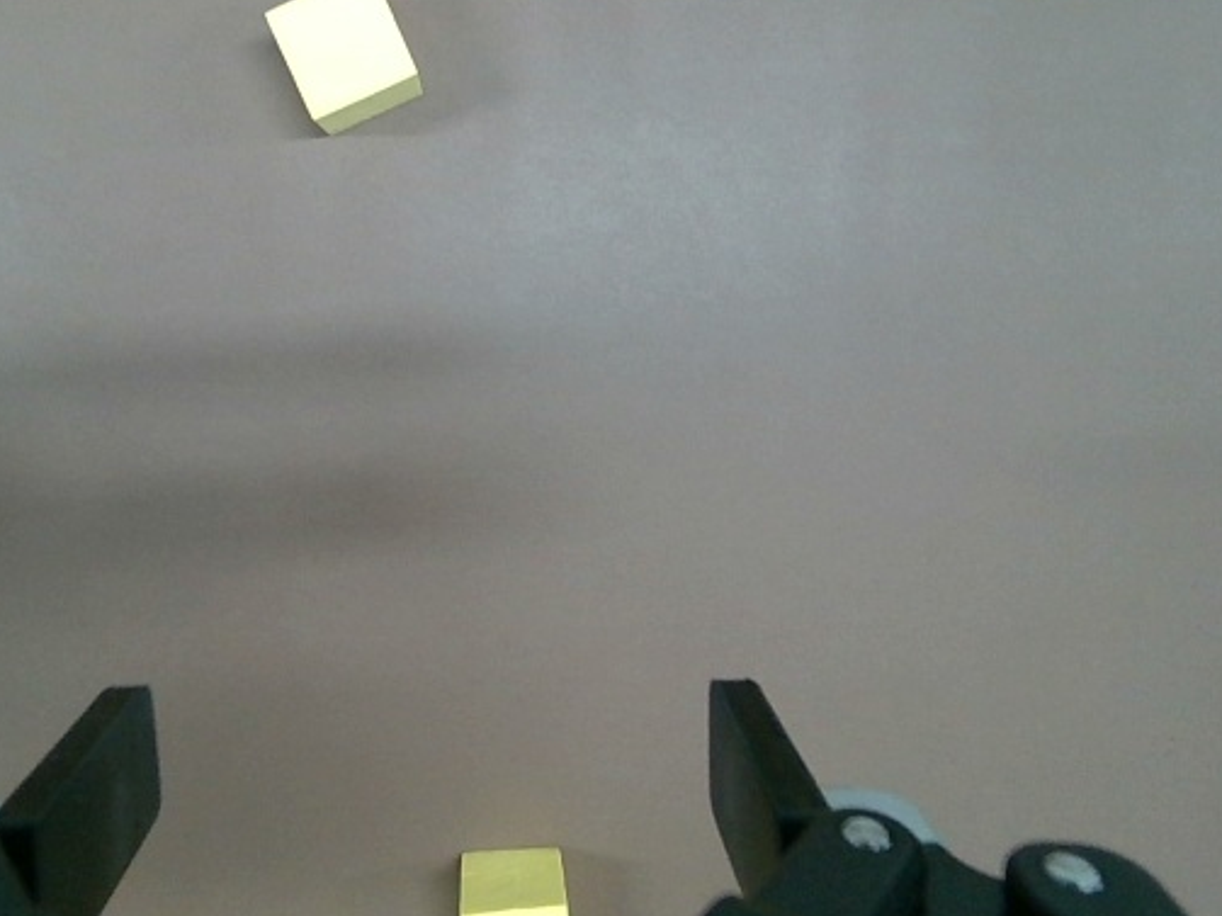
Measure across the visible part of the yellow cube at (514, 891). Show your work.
Real size ~ 6.4 cm
Opposite edges: (460, 891), (567, 891)
Size in pixels = 567 - 460 = 107 px
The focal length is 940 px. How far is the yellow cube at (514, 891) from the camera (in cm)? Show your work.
Distance from the camera = focal length * real size / size in pixels = 940 * 6.4 / 107 = 56.2 cm
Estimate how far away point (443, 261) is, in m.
0.556
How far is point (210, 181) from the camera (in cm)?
55.1
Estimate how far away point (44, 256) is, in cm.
55.5
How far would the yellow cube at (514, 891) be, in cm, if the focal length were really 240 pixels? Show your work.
Distance from the camera = focal length * real size / size in pixels = 240 * 6.4 / 107 = 14.4 cm
